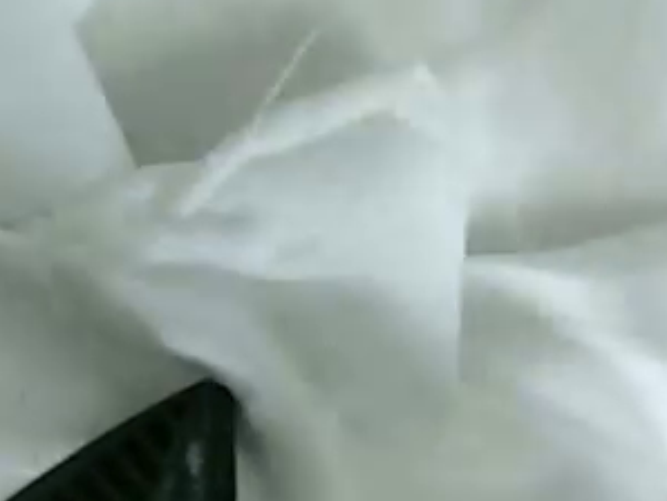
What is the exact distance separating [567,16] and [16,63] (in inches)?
2.58

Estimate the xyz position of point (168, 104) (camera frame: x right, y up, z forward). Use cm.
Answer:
(-2.0, 1.8, 12.4)

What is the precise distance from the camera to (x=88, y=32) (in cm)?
12.1

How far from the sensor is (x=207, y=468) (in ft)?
0.406

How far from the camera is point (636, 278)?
5.20 inches

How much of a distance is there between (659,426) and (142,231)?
76 mm

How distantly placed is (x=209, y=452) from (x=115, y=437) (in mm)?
13

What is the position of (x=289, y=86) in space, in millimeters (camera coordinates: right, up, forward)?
(-5, 20, 123)

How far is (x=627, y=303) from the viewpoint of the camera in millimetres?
133

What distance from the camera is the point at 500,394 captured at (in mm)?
143

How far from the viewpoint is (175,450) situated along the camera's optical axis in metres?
0.116

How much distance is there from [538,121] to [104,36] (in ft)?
0.175

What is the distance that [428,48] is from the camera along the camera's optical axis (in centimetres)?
11.9

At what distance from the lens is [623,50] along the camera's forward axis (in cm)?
11.8

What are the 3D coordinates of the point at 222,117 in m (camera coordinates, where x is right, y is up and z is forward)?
(-0.014, 0.016, 0.124)

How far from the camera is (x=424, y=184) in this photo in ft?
0.411

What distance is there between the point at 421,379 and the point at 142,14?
0.062m

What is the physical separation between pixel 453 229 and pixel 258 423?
0.040 m
